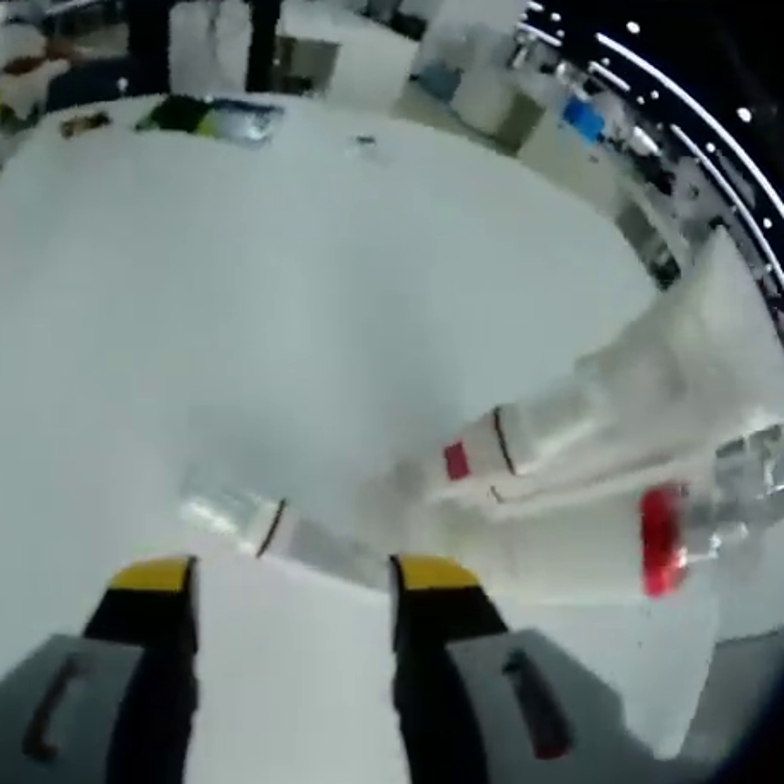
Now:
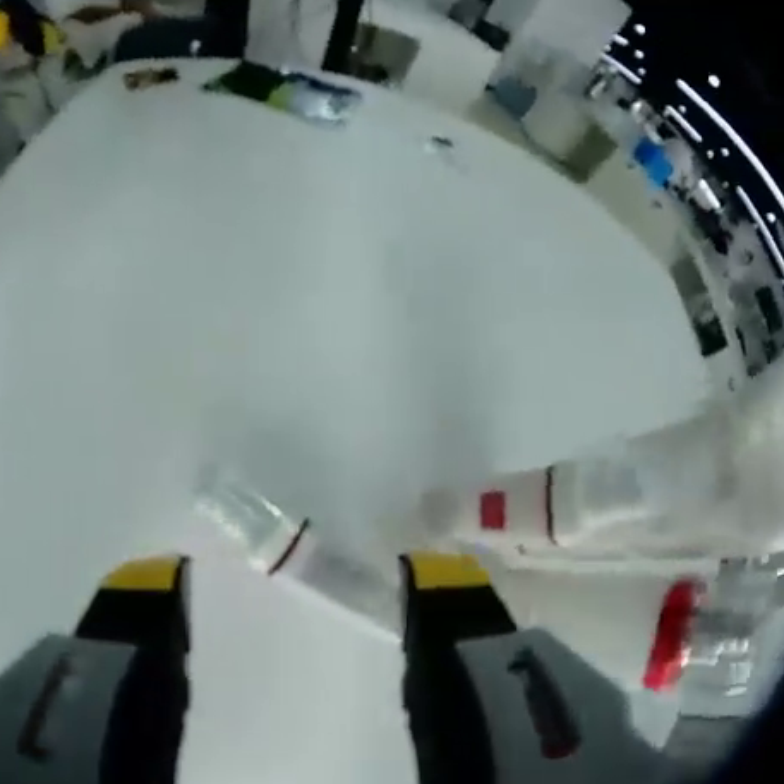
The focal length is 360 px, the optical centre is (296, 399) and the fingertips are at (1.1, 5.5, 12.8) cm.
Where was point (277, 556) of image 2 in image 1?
[262, 537]
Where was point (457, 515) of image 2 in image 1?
[426, 477]
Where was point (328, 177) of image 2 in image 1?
[261, 192]
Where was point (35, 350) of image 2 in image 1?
[13, 389]
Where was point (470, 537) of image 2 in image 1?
[443, 493]
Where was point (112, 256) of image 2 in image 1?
[72, 294]
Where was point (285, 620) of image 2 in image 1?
[278, 598]
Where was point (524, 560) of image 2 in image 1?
[502, 507]
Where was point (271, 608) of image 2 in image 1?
[265, 587]
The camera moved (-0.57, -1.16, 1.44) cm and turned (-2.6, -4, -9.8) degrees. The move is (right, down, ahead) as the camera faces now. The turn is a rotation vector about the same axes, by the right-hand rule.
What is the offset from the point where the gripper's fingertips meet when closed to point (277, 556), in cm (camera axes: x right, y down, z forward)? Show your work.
In image 1: (262, 537)
Lens distortion: small
Corrected for the turn = (262, 537) rotated by (2.6, 4, 9.8) degrees = (266, 512)
Disparity in y = 512 − 556 = -44 px
Pixels from centre = 512 − 399 = 113 px
Depth = (focal length × move down − pixels from centre × move ahead) ÷ disparity = (360 × (-1.16) − 113 × 1.44) ÷ (-44) = (-417.6 − 162.72) ÷ (-44) = -580.32 ÷ (-44) = 13.2 cm
Right of the camera ≈ -0.7 cm
Down from the camera ≈ 6.2 cm
Offset = (right, down, depth) − fingertips = (-0.7, 6.2, 13.2) − (1.1, 5.5, 12.8) = (-1.8, 0.7, 0.4) cm
Would the fingertips close on that exact spot? yes
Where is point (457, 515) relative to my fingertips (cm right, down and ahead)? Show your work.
In image 1: (426, 477)
Lens distortion: too large to triangulate
Depth by eye ≈ 14.5 cm
Right of the camera ≈ 7.3 cm
Down from the camera ≈ 5.3 cm
Offset = (right, down, depth) − fingertips = (7.3, 5.3, 14.5) − (1.1, 5.5, 12.8) = (6.2, -0.2, 1.7) cm
Would the fingertips close on that exact spot? no
